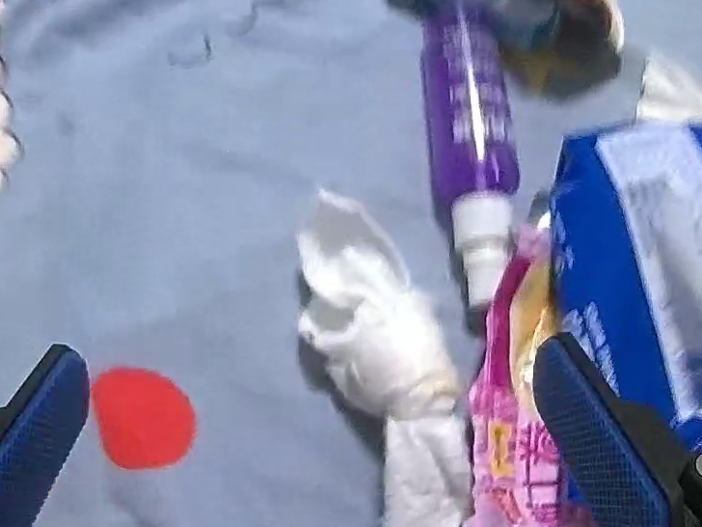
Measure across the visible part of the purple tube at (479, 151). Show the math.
True span ≈ 3.2 cm
Edges: (430, 157), (514, 148)
Span in pixels = √((514 - 430)² + (157 - 148)²) = 84 px
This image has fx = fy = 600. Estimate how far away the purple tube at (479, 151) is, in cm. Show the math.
Distance from the camera = focal length × true span / span in pixels = 600 × 3.2 / 84 = 22.9 cm
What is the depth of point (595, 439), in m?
0.083
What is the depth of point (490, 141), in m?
0.209
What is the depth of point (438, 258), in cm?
21.4
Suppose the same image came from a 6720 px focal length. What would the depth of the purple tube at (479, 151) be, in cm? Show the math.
Distance from the camera = focal length × true span / span in pixels = 6720 × 3.2 / 84 = 256.0 cm
